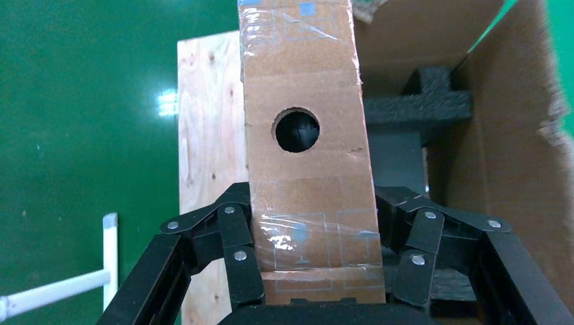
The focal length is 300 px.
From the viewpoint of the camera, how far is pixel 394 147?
479 millimetres

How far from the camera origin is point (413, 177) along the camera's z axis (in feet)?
1.55

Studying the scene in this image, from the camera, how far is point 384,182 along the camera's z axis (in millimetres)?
481
